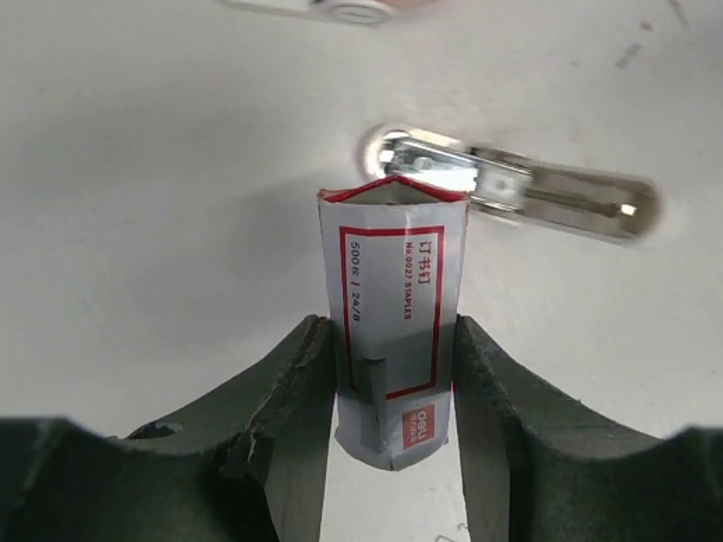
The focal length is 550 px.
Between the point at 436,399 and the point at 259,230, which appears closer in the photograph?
the point at 436,399

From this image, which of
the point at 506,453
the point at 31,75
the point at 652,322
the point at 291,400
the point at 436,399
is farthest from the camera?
the point at 652,322

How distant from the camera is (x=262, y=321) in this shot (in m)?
0.215

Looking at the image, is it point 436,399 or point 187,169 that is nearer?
point 436,399

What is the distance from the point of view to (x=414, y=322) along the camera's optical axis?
12.9 cm

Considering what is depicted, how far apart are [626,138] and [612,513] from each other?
21.6cm

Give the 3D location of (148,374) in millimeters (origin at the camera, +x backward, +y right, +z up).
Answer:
(-212, -80, -39)

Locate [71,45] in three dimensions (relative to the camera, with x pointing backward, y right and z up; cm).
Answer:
(-18.7, -9.8, 7.6)

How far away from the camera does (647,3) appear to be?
0.214 metres

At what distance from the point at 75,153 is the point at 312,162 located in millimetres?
82

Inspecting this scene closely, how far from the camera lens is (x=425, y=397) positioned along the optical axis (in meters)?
0.137

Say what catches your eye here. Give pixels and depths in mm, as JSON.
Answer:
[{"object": "small red-and-white cardboard box", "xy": [396, 316], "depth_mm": 128}]

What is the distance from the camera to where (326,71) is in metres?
0.201

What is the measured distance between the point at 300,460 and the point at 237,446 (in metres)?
0.035

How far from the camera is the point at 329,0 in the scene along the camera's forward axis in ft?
0.602

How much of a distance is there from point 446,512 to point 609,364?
0.326 ft

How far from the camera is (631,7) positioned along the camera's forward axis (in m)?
0.214

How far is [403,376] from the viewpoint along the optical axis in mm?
133
